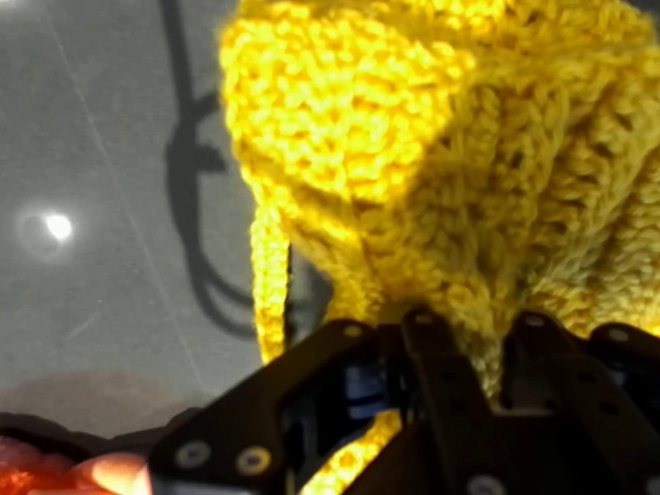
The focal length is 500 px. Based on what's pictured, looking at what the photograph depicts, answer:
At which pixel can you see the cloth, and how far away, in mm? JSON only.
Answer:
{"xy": [361, 103], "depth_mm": 120}

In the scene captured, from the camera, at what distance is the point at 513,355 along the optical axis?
11.8 centimetres

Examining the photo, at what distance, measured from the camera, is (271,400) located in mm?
97

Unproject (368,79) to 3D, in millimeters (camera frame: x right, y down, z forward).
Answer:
(9, -40, 119)

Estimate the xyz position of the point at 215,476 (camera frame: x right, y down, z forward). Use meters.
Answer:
(-0.018, 0.036, 0.081)

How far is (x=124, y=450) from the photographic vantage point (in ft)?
0.80

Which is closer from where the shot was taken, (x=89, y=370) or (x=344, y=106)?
(x=344, y=106)

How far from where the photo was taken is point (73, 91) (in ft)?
0.60

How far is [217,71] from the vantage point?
0.17 metres

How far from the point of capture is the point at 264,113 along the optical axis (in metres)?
0.13

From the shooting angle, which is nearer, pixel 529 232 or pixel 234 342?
pixel 529 232

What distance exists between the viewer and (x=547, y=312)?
13.7cm

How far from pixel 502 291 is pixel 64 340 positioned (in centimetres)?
19.5

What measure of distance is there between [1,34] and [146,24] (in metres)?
0.06

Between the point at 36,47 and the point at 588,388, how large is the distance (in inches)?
7.81

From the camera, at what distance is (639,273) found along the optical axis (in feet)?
0.43

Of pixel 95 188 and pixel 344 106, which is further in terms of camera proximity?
pixel 95 188

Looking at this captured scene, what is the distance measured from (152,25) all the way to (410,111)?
0.326ft
